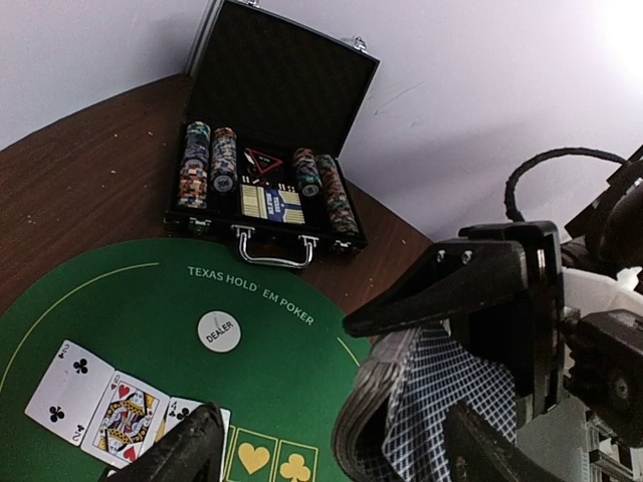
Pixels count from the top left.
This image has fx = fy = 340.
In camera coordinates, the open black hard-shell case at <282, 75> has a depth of fifty-one centimetres.
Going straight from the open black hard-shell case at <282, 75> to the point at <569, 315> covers fifty-three centimetres.
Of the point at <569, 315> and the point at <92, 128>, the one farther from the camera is the point at <92, 128>.
